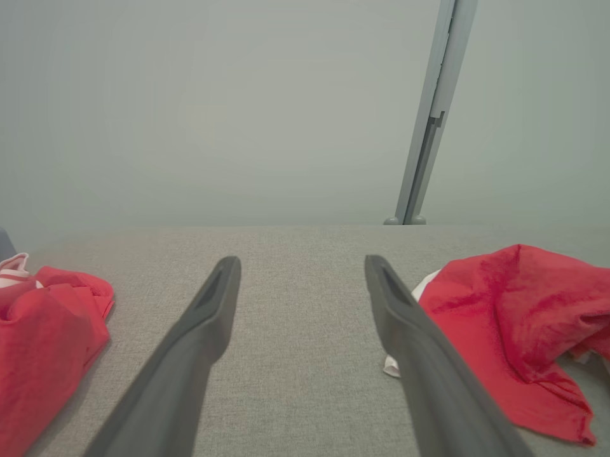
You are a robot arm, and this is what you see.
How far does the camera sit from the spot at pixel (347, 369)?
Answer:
Approx. 253 mm.
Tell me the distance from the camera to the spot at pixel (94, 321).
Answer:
Approx. 263 mm.
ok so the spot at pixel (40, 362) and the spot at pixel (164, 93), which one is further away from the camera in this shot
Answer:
The spot at pixel (164, 93).
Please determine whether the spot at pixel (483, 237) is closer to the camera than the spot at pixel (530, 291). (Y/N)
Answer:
N.
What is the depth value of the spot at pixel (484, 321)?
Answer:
Approx. 297 mm.
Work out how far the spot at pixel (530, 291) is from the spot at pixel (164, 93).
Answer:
Approx. 647 mm.
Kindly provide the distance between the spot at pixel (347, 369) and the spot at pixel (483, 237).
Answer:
Approx. 335 mm.
